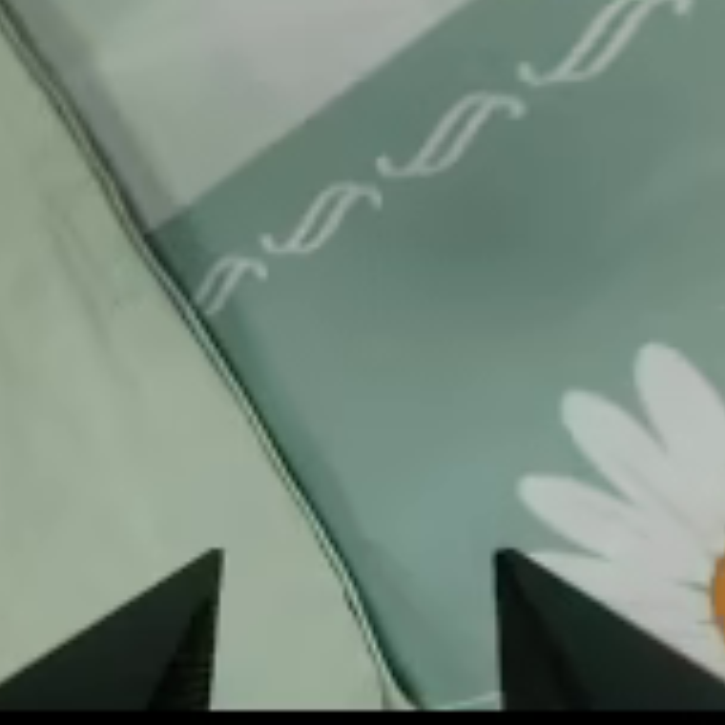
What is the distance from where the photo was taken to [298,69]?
0.23 meters

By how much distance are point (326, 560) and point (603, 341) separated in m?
0.10

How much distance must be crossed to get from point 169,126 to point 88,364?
72 mm

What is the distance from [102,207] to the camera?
27.0 centimetres

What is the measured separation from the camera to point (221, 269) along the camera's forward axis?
0.851 ft

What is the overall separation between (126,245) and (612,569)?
0.457ft

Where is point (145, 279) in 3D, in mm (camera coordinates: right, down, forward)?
(-54, -21, 271)

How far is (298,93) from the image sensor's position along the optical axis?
0.772 feet

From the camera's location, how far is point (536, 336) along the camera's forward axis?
9.00 inches

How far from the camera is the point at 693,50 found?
0.20m

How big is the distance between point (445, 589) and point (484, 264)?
0.268 ft

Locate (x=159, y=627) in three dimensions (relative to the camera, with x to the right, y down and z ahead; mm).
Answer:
(-29, 38, 155)

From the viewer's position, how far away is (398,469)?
0.26 meters

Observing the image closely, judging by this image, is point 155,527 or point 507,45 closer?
point 507,45

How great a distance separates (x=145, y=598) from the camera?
0.17m

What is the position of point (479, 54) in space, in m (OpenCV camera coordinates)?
(0.023, -0.060, 0.215)

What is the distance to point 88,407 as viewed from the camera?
0.29m

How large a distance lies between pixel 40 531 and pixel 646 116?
0.21m

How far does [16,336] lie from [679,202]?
0.595 feet
